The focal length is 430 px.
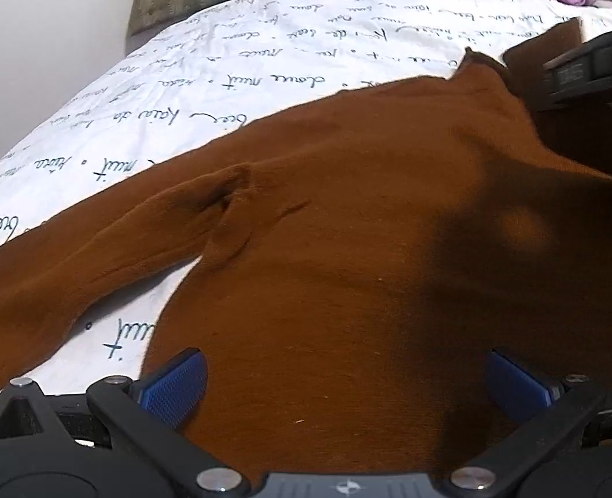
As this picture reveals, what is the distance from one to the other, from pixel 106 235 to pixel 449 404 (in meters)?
0.18

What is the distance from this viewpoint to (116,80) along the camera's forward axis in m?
0.48

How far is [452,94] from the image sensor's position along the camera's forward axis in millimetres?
328

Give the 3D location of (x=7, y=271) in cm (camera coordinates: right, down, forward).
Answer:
(-18.4, 1.4, 22.0)

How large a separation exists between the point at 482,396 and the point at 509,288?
0.06m

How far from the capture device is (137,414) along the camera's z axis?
3.19 inches

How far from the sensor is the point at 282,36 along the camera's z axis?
17.78 inches

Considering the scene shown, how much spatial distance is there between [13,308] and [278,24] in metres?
0.44

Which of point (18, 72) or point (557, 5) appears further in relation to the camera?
point (18, 72)

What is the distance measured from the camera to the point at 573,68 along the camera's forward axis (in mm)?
134

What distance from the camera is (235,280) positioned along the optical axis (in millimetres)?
208

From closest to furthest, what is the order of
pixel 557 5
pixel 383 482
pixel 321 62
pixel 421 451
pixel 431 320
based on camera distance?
1. pixel 383 482
2. pixel 421 451
3. pixel 431 320
4. pixel 321 62
5. pixel 557 5

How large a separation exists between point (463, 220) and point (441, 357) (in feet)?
0.28

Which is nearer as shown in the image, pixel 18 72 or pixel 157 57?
pixel 157 57

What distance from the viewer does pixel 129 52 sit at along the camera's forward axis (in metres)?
0.91

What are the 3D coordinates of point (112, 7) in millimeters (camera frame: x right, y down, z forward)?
(-463, -553, 823)

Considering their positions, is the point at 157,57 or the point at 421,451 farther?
the point at 157,57

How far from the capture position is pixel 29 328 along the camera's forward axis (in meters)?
0.19

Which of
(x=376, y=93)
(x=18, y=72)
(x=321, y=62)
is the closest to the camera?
(x=376, y=93)

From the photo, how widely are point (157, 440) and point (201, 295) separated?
0.13m

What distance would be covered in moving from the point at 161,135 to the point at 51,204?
0.333 ft

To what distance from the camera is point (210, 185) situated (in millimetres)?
239

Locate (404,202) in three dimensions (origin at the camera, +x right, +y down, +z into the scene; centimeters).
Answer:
(5.4, -2.6, 23.6)
